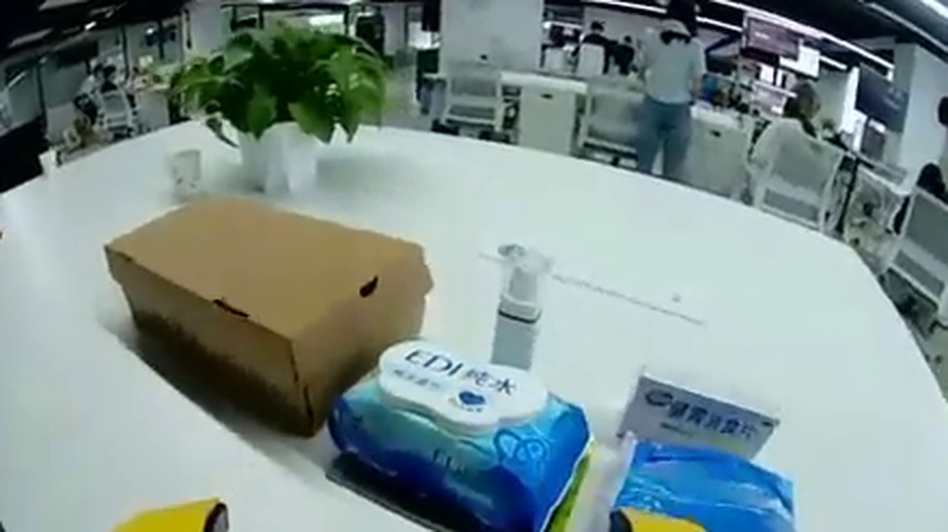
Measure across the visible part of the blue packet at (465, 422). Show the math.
True size ≈ 9.6 cm
Edge pixels: (422, 502), (496, 366)
Size in pixels = √((496 − 422)² + (502 − 366)²) = 155 px
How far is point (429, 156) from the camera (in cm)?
99.2
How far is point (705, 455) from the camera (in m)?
0.219
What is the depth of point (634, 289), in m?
0.494
